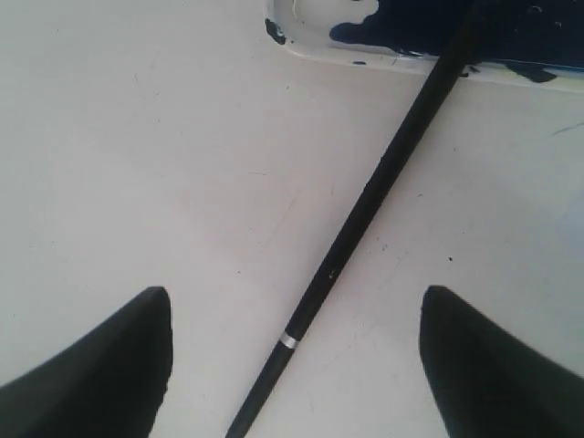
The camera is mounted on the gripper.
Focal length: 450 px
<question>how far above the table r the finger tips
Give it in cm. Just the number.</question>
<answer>11.5</answer>
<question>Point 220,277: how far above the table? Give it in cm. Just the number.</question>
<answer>0.0</answer>
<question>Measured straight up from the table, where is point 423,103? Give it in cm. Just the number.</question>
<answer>1.5</answer>
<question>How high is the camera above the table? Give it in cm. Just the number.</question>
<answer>23.8</answer>
